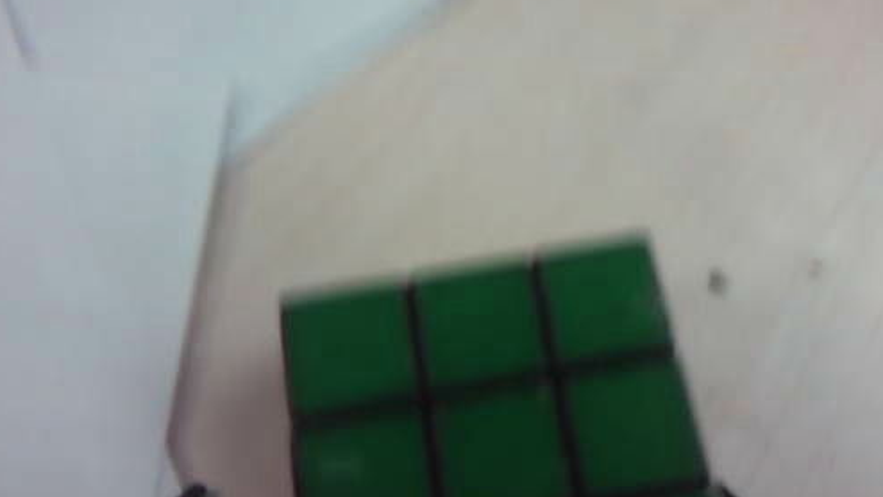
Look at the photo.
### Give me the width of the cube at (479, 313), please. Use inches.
0.7 inches.

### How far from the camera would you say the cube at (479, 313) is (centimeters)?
11.9 centimeters.

